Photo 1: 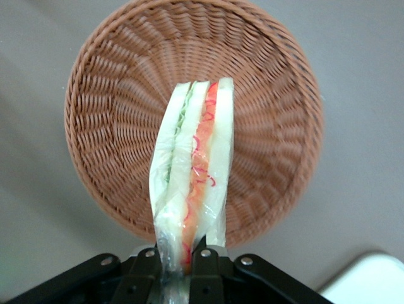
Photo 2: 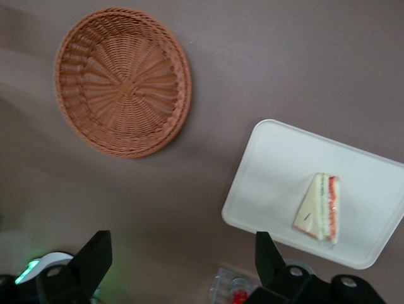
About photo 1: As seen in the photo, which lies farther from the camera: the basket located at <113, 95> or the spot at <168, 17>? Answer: It would be the basket located at <113, 95>.
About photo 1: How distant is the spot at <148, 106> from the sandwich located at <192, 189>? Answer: Just about 0.20 m.
